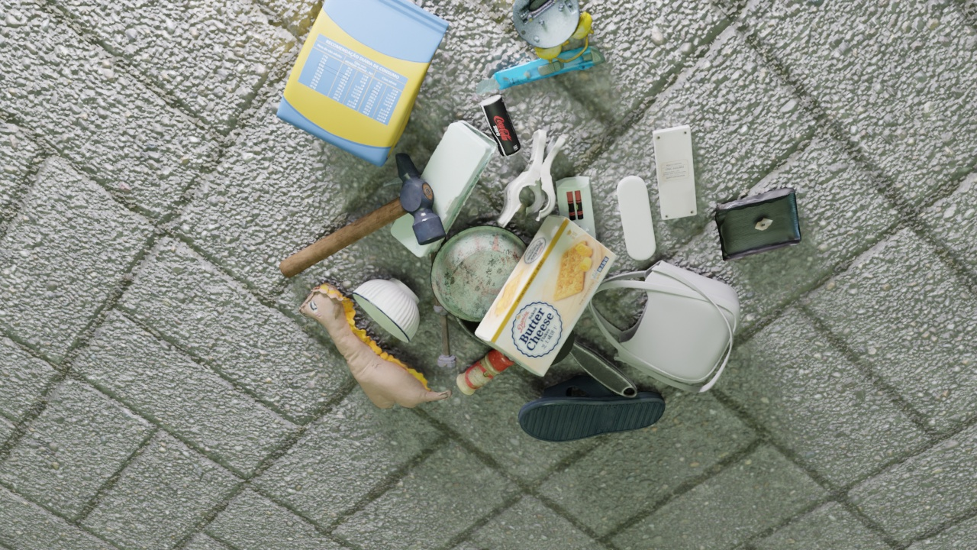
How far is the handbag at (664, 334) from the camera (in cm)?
109.1
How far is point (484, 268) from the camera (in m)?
1.01
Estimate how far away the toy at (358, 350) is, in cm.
116.2
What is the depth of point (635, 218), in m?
1.03
